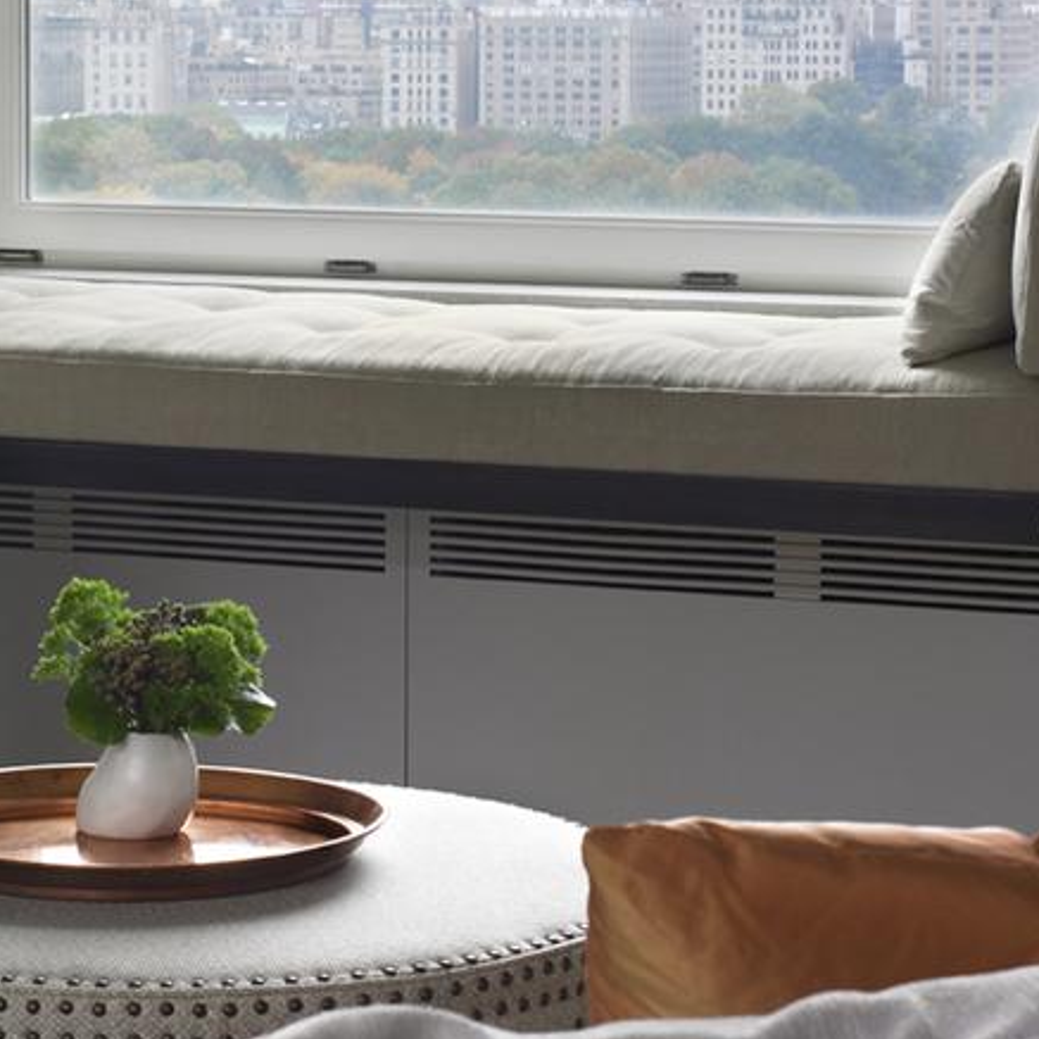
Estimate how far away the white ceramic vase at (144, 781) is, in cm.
289.3
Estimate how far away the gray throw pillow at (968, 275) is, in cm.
399.9
